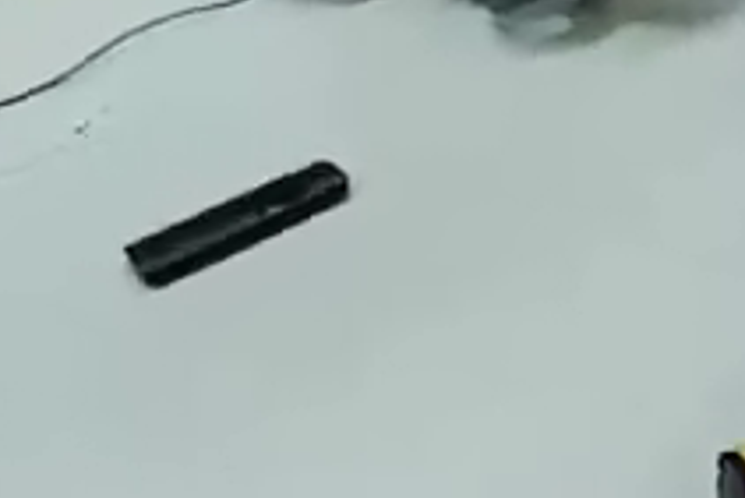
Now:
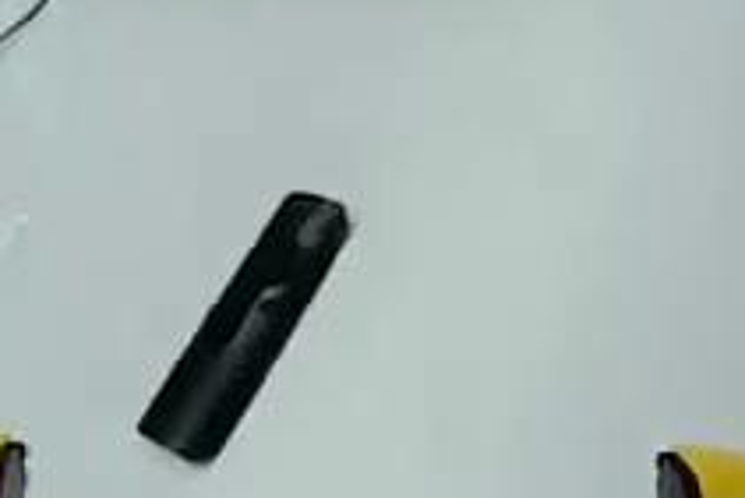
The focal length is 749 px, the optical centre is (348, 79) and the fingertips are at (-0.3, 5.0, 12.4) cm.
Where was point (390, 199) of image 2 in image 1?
[395, 188]
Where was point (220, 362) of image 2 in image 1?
[209, 234]
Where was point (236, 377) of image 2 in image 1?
[214, 246]
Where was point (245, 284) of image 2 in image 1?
[254, 198]
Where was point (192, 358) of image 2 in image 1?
[190, 225]
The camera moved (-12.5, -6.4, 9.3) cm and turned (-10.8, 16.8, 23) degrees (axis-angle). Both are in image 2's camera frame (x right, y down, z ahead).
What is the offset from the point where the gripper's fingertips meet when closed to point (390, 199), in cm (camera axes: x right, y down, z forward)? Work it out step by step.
In image 1: (395, 188)
Lens distortion: small
With the camera's turn undone = (395, 188) rotated by (10.8, -16.8, -23) degrees = (189, 67)
Disparity in x = 189 - 390 = -201 px
Pixels from centre = 189 - 348 = -159 px
Depth = (focal length * move right - pixels from centre * move ahead) / disparity = (749 * (-12.5) - (-159) * 9.3) / (-201) = (-9362.5 - (-1478.7)) / (-201) = -7883.8 / (-201) = 39.2 cm
Right of the camera = (x - centre x) * depth / focal length = (390 - 348) * 39.2 / 749 = 2.2 cm
Down from the camera = (y - centre y) * depth / focal length = (199 - 79) * 39.2 / 749 = 6.3 cm
From the fingertips = (right, down, depth) - fingertips = (2.2, 6.3, 39.2) - (-0.3, 5.0, 12.4) = (2.5, 1.3, 26.8) cm
Between the fingers? no
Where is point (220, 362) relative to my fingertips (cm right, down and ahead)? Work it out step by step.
In image 1: (209, 234)
Lens distortion: large, but it has little effect on this depth
With the camera's turn undone = (209, 234) rotated by (10.8, -16.8, -23) degrees = (26, 191)
Disparity in x = 26 - 220 = -194 px
Pixels from centre = 26 - 348 = -322 px
Depth = (focal length * move right - pixels from centre * move ahead) / disparity = (749 * (-12.5) - (-322) * 9.3) / (-194) = (-9362.5 - (-2994.6)) / (-194) = -6367.9 / (-194) = 32.8 cm
Right of the camera: about -5.9 cm
Down from the camera: about 13.2 cm
From the fingertips = (right, down, depth) - fingertips = (-5.9, 13.2, 32.8) - (-0.3, 5.0, 12.4) = (-5.6, 8.2, 20.4) cm
Between the fingers? no
